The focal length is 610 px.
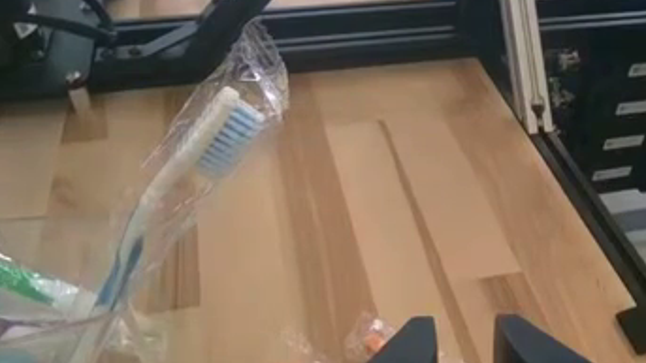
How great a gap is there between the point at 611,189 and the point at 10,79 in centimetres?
55.2

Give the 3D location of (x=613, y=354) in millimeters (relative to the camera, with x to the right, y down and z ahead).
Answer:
(148, 88, 288)

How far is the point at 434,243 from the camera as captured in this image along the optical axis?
35.3 centimetres

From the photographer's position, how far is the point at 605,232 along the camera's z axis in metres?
0.353

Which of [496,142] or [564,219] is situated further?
[496,142]

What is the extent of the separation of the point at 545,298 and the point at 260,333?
153 millimetres

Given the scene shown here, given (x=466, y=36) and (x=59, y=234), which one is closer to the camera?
(x=59, y=234)

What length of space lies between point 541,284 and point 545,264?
1.7 cm

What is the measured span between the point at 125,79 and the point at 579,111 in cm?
39.1

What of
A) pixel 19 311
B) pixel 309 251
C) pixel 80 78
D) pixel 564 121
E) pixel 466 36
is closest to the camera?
pixel 19 311

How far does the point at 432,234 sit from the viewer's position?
360 mm

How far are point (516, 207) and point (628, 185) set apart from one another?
1.057ft

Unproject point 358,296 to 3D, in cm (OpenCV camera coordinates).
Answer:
(2.0, 6.2, 32.8)

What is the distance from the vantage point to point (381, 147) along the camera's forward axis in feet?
1.388

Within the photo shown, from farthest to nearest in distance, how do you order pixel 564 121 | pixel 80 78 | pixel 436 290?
pixel 564 121
pixel 80 78
pixel 436 290

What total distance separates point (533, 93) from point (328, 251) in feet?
0.659

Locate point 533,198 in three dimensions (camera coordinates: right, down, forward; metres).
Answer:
(0.136, 0.011, 0.378)

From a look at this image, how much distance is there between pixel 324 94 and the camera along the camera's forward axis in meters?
0.473

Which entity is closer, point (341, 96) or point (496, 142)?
point (496, 142)

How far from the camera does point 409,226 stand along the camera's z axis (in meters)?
0.365

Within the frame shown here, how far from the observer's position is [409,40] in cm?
49.9

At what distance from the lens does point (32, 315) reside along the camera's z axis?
0.250 m

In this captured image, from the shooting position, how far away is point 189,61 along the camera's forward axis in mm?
479
